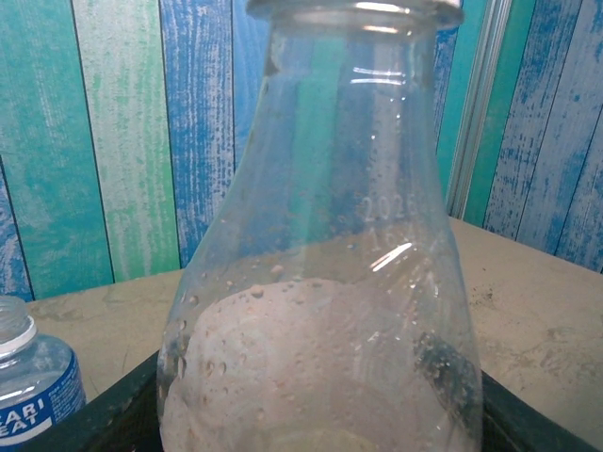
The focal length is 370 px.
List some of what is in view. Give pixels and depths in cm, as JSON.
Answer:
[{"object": "blue-label bottle", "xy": [28, 386], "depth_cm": 19.1}]

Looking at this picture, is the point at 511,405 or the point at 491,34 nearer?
the point at 511,405

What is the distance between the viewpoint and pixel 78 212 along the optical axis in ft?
1.553

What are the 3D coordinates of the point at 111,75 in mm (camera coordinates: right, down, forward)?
(-235, -185, 447)

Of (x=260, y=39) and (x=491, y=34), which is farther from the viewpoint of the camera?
(x=491, y=34)

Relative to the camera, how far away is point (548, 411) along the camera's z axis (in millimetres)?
342

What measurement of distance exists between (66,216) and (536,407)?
569 mm

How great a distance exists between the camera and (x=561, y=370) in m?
0.392

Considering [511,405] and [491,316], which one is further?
[491,316]

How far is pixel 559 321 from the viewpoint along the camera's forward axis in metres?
0.479

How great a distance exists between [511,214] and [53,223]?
0.838 m

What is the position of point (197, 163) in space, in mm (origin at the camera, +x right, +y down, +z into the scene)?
(-155, -92, 539)

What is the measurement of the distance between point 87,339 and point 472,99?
2.746ft

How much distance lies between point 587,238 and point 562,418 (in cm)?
47.5

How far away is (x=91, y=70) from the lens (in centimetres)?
43.4

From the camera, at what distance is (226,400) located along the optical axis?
67mm

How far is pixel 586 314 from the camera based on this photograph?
19.57 inches

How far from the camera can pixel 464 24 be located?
2.352 feet
